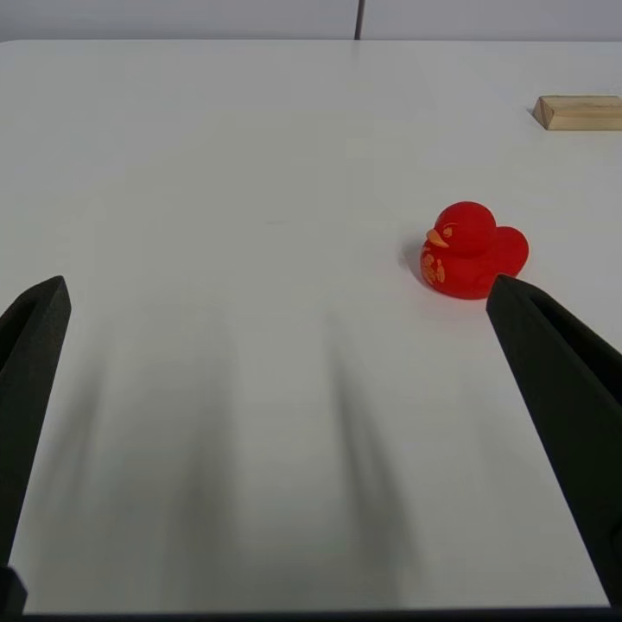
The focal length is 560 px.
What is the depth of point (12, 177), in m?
0.360
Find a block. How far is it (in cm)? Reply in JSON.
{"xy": [568, 113], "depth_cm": 40.3}
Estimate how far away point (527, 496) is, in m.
0.193
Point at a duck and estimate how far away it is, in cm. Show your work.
Position in the image: (472, 251)
Edge pixels: (444, 293), (495, 221)
Apparent size = √((495 − 444)² + (293 − 221)²) = 88 px
Physical size ≈ 4.0 cm
Distance = focal length × physical size ÷ apparent size = 560 × 4.0 ÷ 88 = 25.5 cm
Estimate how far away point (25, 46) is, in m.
0.564
